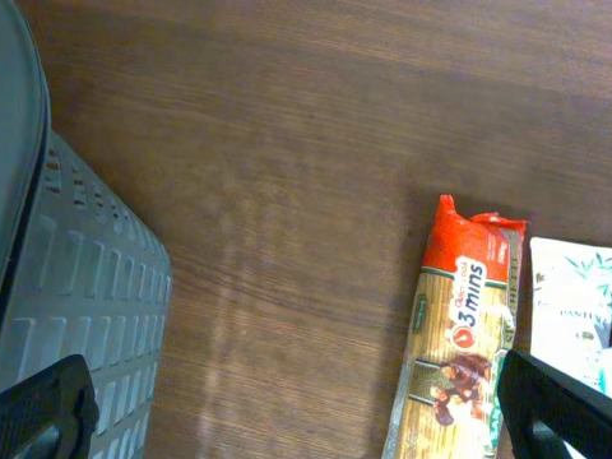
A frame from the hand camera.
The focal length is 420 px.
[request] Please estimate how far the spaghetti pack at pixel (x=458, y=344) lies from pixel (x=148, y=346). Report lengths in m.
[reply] About 0.239 m apart.
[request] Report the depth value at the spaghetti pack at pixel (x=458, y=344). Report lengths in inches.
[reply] Around 12.8 in.
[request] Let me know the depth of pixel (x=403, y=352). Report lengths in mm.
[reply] The camera is 363 mm from pixel (x=403, y=352).
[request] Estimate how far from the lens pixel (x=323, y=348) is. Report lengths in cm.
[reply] It's roughly 36.6 cm from the lens.
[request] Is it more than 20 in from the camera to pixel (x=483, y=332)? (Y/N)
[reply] N
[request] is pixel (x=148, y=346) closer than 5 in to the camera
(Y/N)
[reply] N
